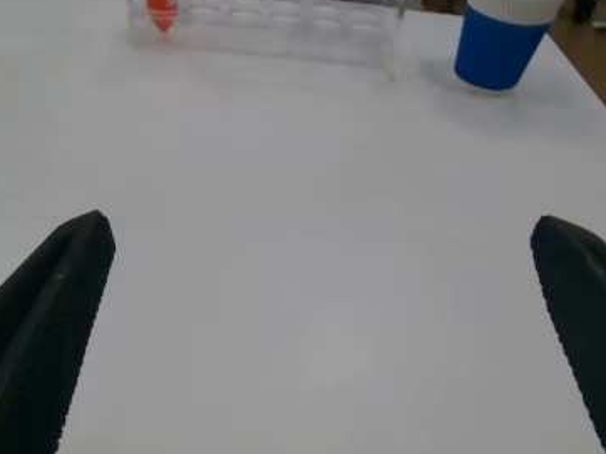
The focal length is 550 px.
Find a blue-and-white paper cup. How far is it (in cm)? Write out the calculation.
Location: (511, 12)
Opposite edges: (464, 21), (543, 36)
Size in the image = sqrt((543 - 464)^2 + (36 - 21)^2) = 80 px
Physical size ≈ 6.5 cm
Depth = focal length * physical size / size in the image = 550 * 6.5 / 80 = 44.7 cm
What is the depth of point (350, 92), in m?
0.467
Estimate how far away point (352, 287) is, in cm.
30.3
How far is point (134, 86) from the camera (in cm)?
44.3
